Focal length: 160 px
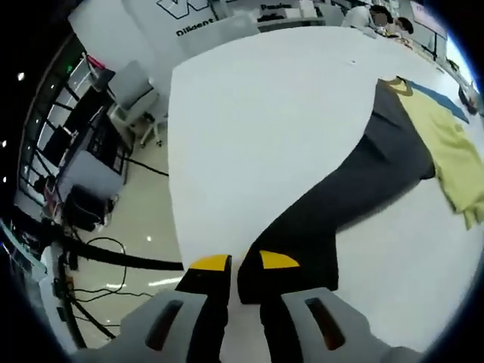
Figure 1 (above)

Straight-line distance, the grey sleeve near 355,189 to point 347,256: 68 millimeters.
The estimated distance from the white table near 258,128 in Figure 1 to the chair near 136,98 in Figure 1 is 1923 millimeters.
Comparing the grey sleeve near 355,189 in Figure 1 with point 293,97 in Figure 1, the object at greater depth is point 293,97 in Figure 1.
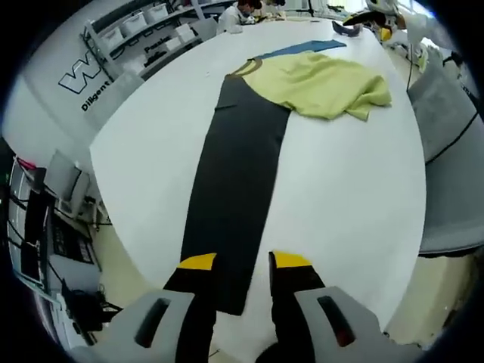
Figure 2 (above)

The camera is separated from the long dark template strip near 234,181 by 213 millimeters.
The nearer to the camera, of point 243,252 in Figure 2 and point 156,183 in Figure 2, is point 243,252 in Figure 2.
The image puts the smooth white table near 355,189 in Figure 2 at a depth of 167 millimeters.
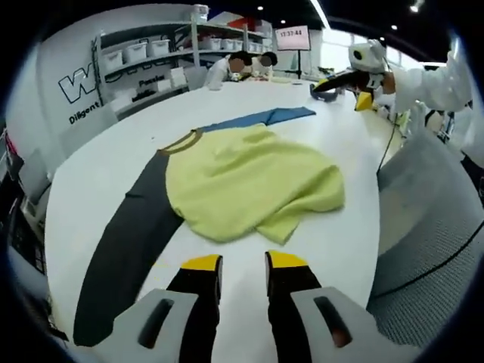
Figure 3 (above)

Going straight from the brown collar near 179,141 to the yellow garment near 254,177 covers 237 millimeters.
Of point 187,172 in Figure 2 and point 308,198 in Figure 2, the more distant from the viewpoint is point 187,172 in Figure 2.
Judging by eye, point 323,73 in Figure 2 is 260 millimeters from the camera.
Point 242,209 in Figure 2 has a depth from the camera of 193 millimeters.
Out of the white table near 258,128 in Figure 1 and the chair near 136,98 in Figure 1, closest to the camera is the white table.
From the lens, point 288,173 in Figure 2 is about 200 millimeters away.
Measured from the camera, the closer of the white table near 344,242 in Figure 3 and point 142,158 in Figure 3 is the white table near 344,242 in Figure 3.
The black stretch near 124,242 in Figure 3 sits 172 millimeters from the camera.
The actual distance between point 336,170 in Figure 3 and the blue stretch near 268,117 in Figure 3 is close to 310 millimeters.
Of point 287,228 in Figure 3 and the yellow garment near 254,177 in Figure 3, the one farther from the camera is the yellow garment near 254,177 in Figure 3.
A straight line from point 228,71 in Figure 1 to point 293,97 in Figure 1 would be 231 millimeters long.
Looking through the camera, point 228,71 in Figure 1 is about 350 millimeters away.
